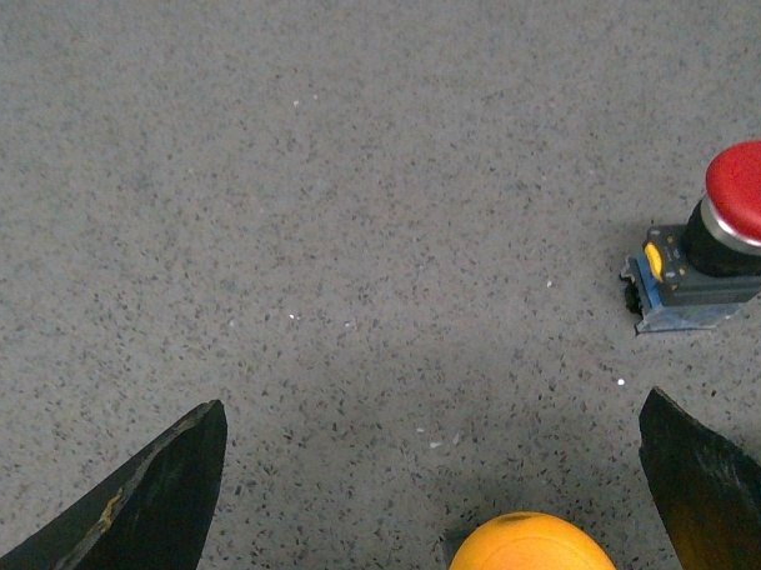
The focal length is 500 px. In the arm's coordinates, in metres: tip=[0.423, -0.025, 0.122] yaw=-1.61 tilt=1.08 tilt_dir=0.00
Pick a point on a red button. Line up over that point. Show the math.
Red button: pixel (739, 199)
Going straight down, the gripper lands at: (411, 501)
Gap right in the picture ≈ 0.095 m
Gap up in the picture ≈ 0.070 m
Picture right, in the arm's axes = (cos(yaw), sin(yaw)) = (cos(-1.61), sin(-1.61)) = (-0.039, -0.999)
Picture up, in the arm's axes = (-sin(yaw), cos(yaw)) = (0.999, -0.039)
Move = gap right · picture right + gap up · picture up = 0.095 · (-0.039, -0.999) + 0.070 · (0.999, -0.039) = (0.066, -0.098) m
Target = tip + move = (0.423, -0.025) + (0.066, -0.098) = (0.489, -0.123) m
Distance to move = √(0.066² + (-0.098)²) = 0.118 m
Lined up before the move (within 0.02 m)? 0.118 ≥ 0.02, so no
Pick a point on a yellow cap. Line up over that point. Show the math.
Yellow cap: pixel (535, 560)
Going straight down, the gripper lands at: (411, 501)
Gap right in the picture ≈ 0.023 m
Gap up in the picture ≈ -0.025 m
Picture right, in the arm's axes = (cos(yaw), sin(yaw)) = (cos(-1.61), sin(-1.61)) = (-0.039, -0.999)
Picture up, in the arm's axes = (-sin(yaw), cos(yaw)) = (0.999, -0.039)
Move = gap right · picture right + gap up · picture up = 0.023 · (-0.039, -0.999) + (-0.025) · (0.999, -0.039) = (-0.026, -0.022) m
Target = tip + move = (0.423, -0.025) + (-0.026, -0.022) = (0.397, -0.047) m
Distance to move = √((-0.026)² + (-0.022)²) = 0.034 m
Lined up before the move (within 0.02 m)? 0.034 ≥ 0.02, so no
